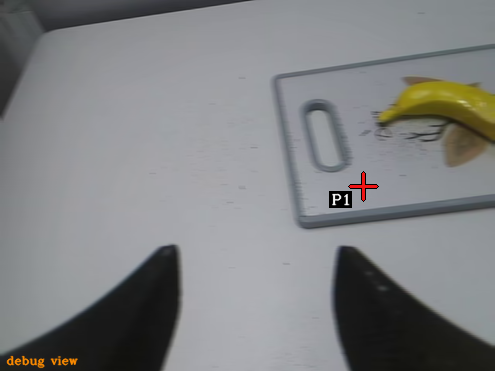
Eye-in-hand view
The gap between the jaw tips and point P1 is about 28.8 cm.
